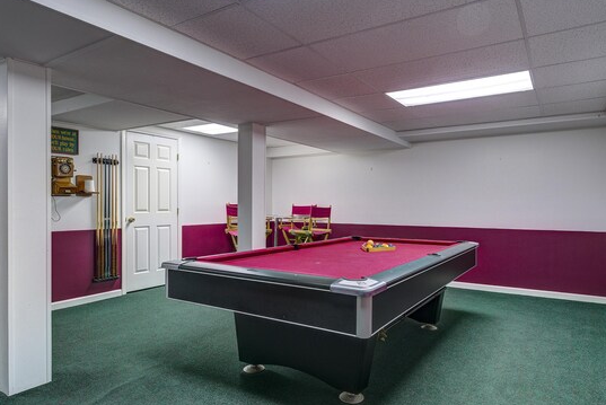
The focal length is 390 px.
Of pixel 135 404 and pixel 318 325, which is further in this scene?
pixel 135 404

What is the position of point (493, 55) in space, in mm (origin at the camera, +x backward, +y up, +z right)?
(-2876, 1090, 1420)

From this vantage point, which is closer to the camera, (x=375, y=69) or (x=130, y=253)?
(x=375, y=69)

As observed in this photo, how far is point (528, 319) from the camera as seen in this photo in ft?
13.5

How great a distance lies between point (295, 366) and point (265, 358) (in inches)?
9.9

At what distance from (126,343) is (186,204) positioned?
3.07 m

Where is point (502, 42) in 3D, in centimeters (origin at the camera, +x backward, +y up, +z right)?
(-264, 109, 137)

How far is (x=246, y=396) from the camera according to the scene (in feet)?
8.19

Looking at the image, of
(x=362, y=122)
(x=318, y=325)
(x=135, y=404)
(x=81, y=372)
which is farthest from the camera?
(x=362, y=122)

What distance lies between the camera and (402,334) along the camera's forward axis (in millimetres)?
3637

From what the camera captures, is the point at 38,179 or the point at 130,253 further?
the point at 130,253

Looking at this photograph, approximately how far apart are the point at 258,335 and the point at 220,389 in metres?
0.42

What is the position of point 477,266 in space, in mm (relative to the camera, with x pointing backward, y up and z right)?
(-5627, -943, 2566)

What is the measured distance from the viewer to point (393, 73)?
3310mm

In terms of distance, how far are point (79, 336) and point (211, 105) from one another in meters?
2.45

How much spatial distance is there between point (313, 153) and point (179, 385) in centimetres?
522

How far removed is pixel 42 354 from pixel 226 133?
4.21m

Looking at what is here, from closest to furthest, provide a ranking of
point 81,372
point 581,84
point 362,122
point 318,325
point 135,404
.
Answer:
point 318,325 < point 135,404 < point 81,372 < point 581,84 < point 362,122

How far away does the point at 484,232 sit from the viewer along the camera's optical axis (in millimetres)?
5611

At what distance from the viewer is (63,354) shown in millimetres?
3214

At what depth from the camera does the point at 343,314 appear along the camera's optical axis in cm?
191

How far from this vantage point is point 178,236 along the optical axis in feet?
20.2

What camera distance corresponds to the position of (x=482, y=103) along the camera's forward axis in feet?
13.7
